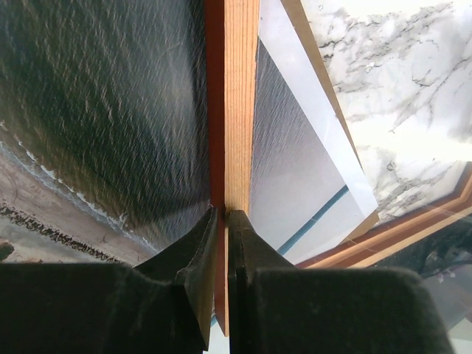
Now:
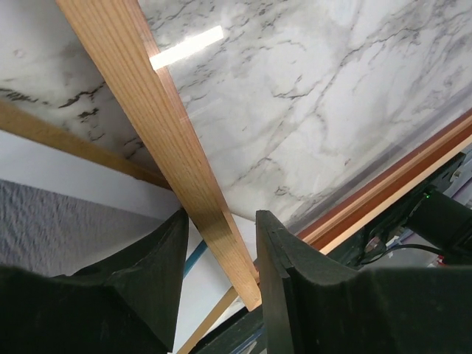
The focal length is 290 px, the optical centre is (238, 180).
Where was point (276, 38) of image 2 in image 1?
[426, 36]
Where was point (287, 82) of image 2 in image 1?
[422, 72]
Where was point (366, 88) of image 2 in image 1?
[462, 94]
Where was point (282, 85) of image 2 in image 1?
[419, 73]
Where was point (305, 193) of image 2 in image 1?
[403, 176]
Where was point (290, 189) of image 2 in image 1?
[396, 167]
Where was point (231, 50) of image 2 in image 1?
[404, 37]
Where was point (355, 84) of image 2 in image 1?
[457, 88]
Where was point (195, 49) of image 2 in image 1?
[388, 30]
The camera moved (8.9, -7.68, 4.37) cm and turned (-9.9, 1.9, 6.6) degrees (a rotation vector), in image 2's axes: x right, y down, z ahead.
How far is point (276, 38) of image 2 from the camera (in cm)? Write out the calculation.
Same point in image 1: (426, 36)
Lens distortion: small
With the camera's turn undone = (426, 36) rotated by (9.9, -1.9, -6.6) degrees = (411, -52)
Shift in x = 411 − 276 = 135 px
Pixels from centre = 411 − 238 = 173 px
Depth = (focal length × move right − pixels from centre × move ahead) ÷ shift = (290 × 8.9 − 173 × 4.37) ÷ 135 = (2581 − 756.01) ÷ 135 = 1824.99 ÷ 135 = 13.5 cm
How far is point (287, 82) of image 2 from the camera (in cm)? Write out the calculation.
Same point in image 1: (422, 72)
Lens distortion: small
With the camera's turn undone = (422, 72) rotated by (9.9, -1.9, -6.6) degrees = (407, -9)
Shift in x = 407 − 287 = 120 px
Pixels from centre = 407 − 238 = 169 px
Depth = (focal length × move right − pixels from centre × move ahead) ÷ shift = (290 × 8.9 − 169 × 4.37) ÷ 120 = (2581 − 738.53) ÷ 120 = 1842.47 ÷ 120 = 15.4 cm
